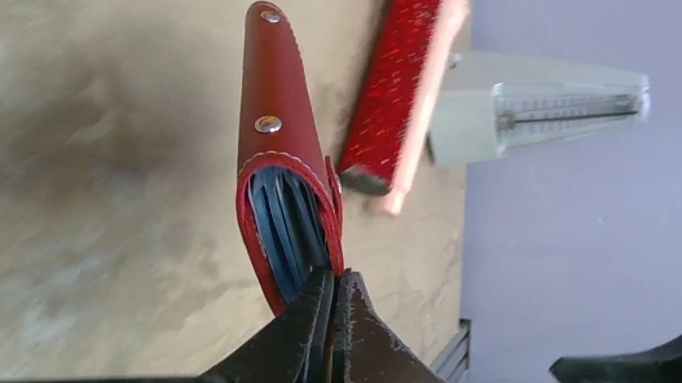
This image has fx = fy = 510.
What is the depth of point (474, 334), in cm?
71.9
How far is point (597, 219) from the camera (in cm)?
63.3
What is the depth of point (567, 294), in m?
0.660
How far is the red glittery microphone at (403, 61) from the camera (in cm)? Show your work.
Physical span ≈ 3.8 cm
Opposite edges: (375, 53), (423, 68)
Span in pixels = √((423 − 375)² + (68 − 53)²) = 50 px
Distance = focal length × physical span ÷ span in pixels = 510 × 3.8 ÷ 50 = 38.8 cm
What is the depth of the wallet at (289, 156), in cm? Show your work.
Physical span ≈ 2.2 cm
Opposite edges: (239, 160), (323, 155)
Span in pixels = √((323 − 239)² + (160 − 155)²) = 84 px
Distance = focal length × physical span ÷ span in pixels = 510 × 2.2 ÷ 84 = 13.4 cm
